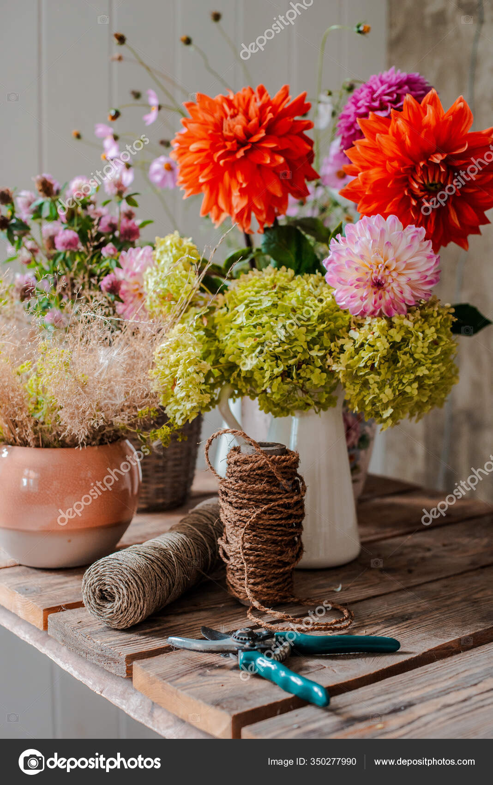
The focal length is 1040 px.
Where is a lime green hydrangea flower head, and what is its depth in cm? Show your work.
Position in the image: (280, 339)
Edges: (264, 268), (296, 410)
Size in the image = sqrt((296 - 264)^2 + (410 - 268)^2) = 146 px
True size ≈ 13.4 cm
Distance from the camera = focal length * true size / size in the image = 1040 * 13.4 / 146 = 95.5 cm
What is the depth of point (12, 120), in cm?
146.9
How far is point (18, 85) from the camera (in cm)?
146.5
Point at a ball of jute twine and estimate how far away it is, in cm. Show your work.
Position in the image: (264, 531)
Edges: (239, 430), (285, 625)
Size in the image = sqrt((285 - 239)^2 + (625 - 430)^2) = 200 px
True size ≈ 17.6 cm
Distance from the camera = focal length * true size / size in the image = 1040 * 17.6 / 200 = 91.5 cm
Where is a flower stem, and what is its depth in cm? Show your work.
Position in the image: (320, 90)
Edges: (315, 167), (332, 24)
Size in the image = sqrt((332 - 315)^2 + (167 - 24)^2) = 144 px
True size ≈ 17.2 cm
Distance from the camera = focal length * true size / size in the image = 1040 * 17.2 / 144 = 124.2 cm
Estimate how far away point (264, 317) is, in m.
0.95
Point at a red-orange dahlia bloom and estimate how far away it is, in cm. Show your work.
Position in the image: (245, 154)
Edges: (180, 185), (311, 123)
Size in the image = sqrt((311 - 180)^2 + (185 - 123)^2) = 145 px
True size ≈ 14.0 cm
Distance from the camera = focal length * true size / size in the image = 1040 * 14.0 / 145 = 100.4 cm
